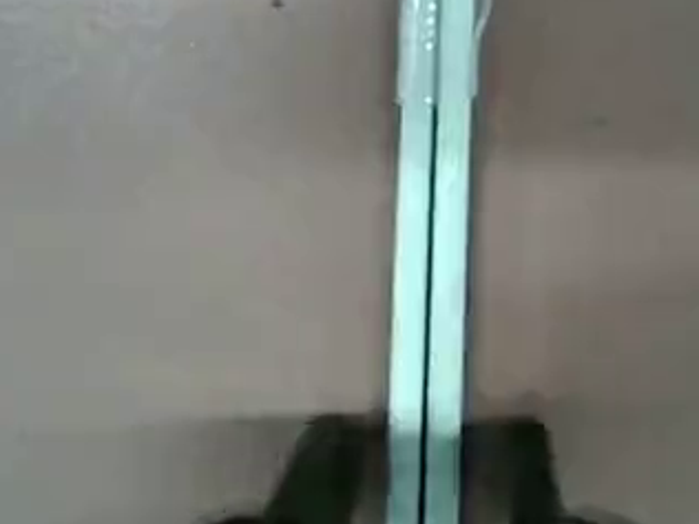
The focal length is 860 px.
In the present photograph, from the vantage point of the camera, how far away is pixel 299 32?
143 mm

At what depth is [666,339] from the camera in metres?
0.15

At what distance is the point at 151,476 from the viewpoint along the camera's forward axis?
17.0 cm

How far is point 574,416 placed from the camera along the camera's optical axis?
6.08 inches

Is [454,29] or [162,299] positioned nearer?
[454,29]

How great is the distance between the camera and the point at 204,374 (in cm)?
16.3

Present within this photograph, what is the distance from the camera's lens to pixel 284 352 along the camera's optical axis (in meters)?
0.16

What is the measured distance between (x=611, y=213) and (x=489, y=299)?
0.03m

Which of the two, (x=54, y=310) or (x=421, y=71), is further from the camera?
(x=54, y=310)

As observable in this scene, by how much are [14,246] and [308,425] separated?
6.1 cm

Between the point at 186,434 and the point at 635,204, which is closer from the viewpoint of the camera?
the point at 635,204

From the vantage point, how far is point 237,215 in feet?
0.50

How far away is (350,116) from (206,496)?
77 mm

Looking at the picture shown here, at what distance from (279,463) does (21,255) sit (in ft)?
0.20

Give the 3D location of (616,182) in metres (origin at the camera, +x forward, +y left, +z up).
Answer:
(0.142, -0.045, 0.014)

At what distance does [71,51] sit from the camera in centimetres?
15.0

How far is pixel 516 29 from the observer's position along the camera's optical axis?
137mm

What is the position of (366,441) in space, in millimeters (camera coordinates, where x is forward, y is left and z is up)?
(163, -4, -33)

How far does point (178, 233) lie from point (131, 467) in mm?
46

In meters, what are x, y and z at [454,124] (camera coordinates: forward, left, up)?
(0.143, -0.018, 0.023)
